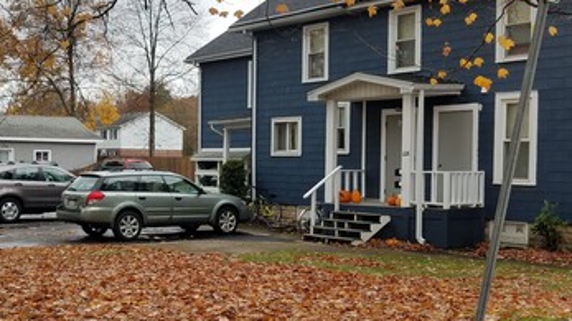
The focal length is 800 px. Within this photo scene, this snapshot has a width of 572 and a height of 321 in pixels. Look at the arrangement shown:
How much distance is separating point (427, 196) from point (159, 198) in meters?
6.28

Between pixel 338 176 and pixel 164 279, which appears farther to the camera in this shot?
pixel 338 176

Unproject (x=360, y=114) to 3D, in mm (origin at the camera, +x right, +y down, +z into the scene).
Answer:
(1918, -1204, 21203)

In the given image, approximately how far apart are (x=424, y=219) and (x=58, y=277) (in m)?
9.13

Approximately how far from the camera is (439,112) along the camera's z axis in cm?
1941

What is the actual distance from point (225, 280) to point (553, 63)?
9280 mm

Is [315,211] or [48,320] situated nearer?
[48,320]

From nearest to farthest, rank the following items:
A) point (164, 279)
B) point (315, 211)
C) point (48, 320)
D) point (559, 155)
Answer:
1. point (48, 320)
2. point (164, 279)
3. point (559, 155)
4. point (315, 211)

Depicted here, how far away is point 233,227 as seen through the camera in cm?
2049

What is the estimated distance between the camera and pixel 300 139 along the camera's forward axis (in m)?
23.0

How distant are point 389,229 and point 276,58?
735 centimetres

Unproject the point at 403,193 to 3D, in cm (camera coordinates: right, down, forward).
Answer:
(265, 75, 1858)

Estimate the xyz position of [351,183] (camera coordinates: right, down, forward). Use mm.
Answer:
(1693, 599, 21056)

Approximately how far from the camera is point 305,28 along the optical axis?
891 inches

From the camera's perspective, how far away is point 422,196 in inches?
717

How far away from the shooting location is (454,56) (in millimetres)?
19071

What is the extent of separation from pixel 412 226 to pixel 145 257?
6.56m

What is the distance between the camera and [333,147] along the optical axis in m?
20.3

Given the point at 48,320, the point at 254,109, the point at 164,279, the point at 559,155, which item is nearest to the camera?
the point at 48,320

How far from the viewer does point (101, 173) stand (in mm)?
18690

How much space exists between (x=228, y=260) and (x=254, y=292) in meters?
4.00

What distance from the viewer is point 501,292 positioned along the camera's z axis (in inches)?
430
